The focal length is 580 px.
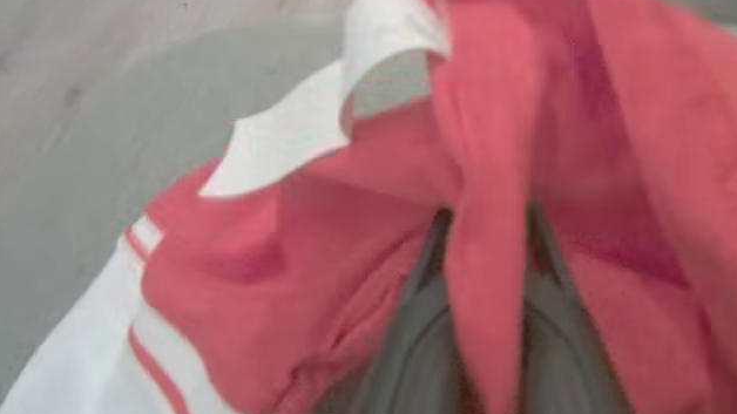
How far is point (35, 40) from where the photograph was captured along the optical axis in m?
1.02

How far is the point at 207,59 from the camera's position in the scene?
346 mm

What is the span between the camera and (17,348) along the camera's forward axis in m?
0.23

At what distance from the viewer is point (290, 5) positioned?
39.95 inches

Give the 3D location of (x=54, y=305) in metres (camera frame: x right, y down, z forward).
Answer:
(-0.113, 0.035, 0.238)

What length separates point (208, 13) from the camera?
102.4cm

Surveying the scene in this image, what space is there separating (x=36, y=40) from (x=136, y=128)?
34.10 inches

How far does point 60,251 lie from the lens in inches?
10.13

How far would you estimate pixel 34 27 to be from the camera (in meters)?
1.05

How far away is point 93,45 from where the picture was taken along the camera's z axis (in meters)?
1.00

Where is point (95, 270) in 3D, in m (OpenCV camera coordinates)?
(-0.101, 0.023, 0.243)

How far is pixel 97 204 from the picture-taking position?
10.60 inches

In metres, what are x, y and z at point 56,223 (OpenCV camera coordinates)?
(-0.128, 0.006, 0.269)

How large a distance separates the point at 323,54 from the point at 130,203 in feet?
0.43
